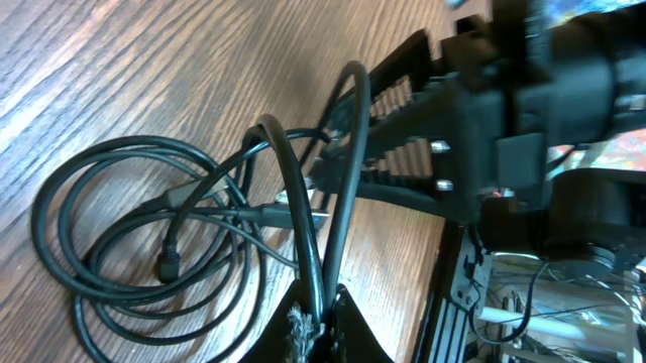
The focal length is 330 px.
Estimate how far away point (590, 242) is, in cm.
26.3
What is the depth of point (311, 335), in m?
0.075
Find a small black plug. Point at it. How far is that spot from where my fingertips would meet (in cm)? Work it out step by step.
Where the fingertips would meet: pixel (320, 298), depth ≈ 9.5 cm
Small black plug: pixel (169, 256), depth ≈ 19.0 cm
Ahead = object depth - fingertip depth = 19.0 - 9.5 = 9.5 cm
Right of the fingertips ≈ -8.9 cm
Down from the fingertips ≈ 1.0 cm
Distance = √(ahead² + right² + down²) = √(9.5² + (-8.9)² + 1.0²) = 13.1 cm
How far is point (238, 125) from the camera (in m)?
0.236
